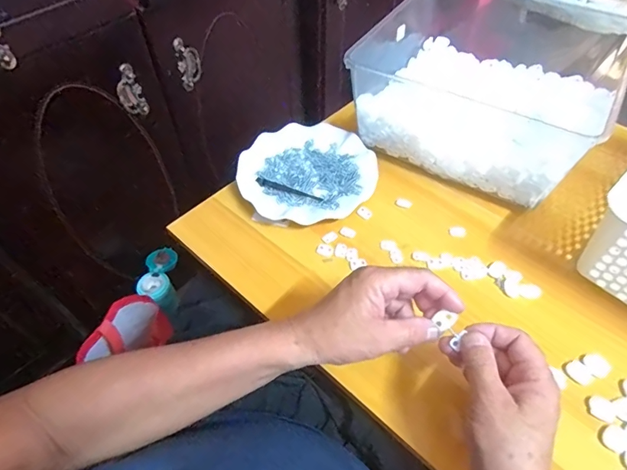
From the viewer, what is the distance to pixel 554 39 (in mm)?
1011

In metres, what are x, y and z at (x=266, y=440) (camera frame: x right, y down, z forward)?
(-0.039, 0.170, 0.354)

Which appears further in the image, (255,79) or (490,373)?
(255,79)

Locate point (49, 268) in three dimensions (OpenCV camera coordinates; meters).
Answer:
(-0.459, 0.058, 0.744)

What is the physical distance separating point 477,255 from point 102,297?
68.2 cm

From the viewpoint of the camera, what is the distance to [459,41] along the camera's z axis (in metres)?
1.269

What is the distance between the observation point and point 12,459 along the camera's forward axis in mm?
284

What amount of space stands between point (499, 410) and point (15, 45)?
2.078 ft

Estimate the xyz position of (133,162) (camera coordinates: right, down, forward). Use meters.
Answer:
(-0.315, -0.128, 0.748)

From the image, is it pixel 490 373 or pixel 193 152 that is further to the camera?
pixel 193 152

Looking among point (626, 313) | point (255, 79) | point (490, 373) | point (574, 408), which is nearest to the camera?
point (490, 373)

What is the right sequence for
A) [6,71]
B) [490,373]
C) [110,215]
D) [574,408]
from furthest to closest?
[110,215] > [6,71] > [574,408] > [490,373]

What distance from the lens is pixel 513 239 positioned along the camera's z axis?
0.523m

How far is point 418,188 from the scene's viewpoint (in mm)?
570

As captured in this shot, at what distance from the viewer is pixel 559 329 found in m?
0.446

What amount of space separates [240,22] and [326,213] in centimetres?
44.4

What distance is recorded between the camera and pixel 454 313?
35.9 cm

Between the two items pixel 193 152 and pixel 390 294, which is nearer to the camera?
pixel 390 294

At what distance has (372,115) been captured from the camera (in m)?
0.567

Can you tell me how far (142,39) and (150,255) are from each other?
0.398m

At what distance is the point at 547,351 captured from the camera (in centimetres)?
43.2

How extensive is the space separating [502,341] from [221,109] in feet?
2.216

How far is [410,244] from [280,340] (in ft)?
0.797
